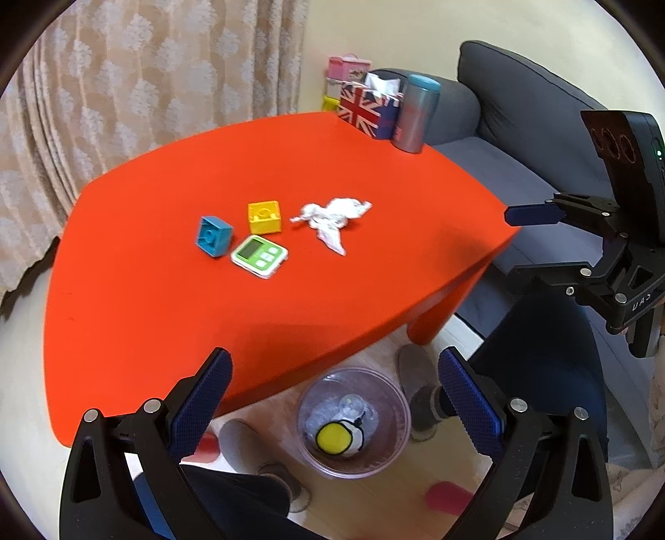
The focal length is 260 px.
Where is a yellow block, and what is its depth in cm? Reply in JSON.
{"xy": [264, 216], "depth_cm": 25.7}
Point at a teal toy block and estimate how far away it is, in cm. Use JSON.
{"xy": [215, 233], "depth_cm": 23.1}
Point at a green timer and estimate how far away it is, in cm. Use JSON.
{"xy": [259, 256], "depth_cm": 24.2}
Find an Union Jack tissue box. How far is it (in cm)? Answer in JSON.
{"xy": [373, 113], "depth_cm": 42.9}
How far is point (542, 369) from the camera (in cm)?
22.9
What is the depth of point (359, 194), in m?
0.333
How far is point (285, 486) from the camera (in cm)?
35.0
